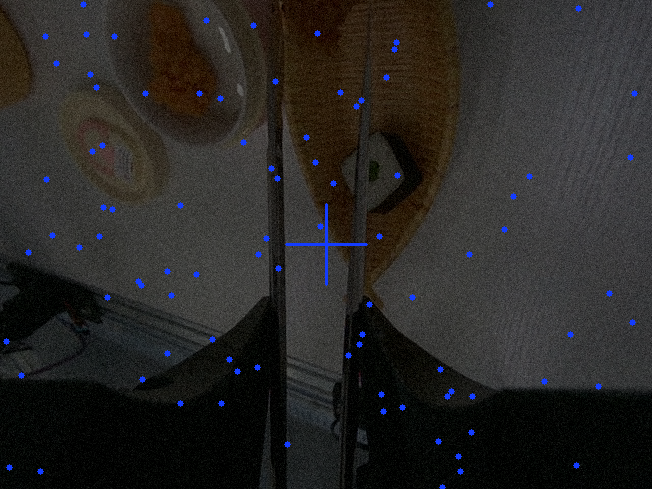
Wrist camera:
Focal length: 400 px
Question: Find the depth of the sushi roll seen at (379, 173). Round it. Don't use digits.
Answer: twenty-six centimetres

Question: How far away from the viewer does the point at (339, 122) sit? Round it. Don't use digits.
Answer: twenty-seven centimetres

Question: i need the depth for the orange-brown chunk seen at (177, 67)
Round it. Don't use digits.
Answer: twenty-six centimetres

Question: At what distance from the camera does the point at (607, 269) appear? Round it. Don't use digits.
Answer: twenty-six centimetres

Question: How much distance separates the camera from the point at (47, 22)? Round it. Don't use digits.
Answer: thirty-four centimetres

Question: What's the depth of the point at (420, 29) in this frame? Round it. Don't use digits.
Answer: twenty-one centimetres

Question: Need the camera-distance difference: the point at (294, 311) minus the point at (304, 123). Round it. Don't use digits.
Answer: sixteen centimetres

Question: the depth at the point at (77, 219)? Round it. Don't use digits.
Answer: fifty centimetres

